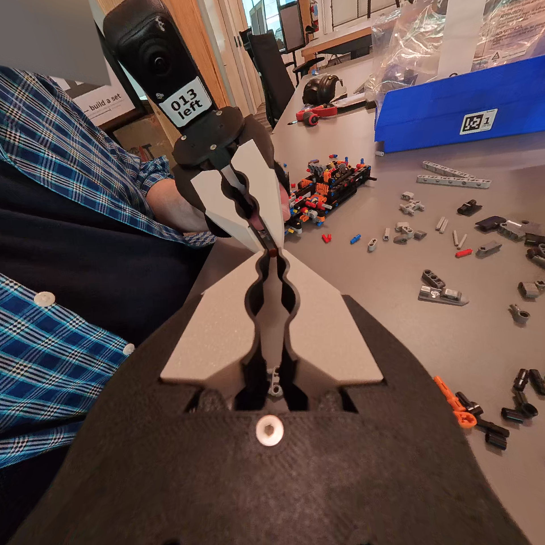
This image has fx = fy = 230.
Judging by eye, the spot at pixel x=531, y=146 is 34.1 cm from the camera.
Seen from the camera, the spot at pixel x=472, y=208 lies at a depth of 28.3 cm.
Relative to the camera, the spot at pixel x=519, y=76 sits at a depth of 31.6 cm.
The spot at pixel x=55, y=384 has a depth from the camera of 17.4 cm.
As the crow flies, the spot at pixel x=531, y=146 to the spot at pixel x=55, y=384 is 63.7 cm.
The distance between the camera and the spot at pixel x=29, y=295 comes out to 15.9 cm.
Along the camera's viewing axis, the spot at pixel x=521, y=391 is 15.5 cm out.
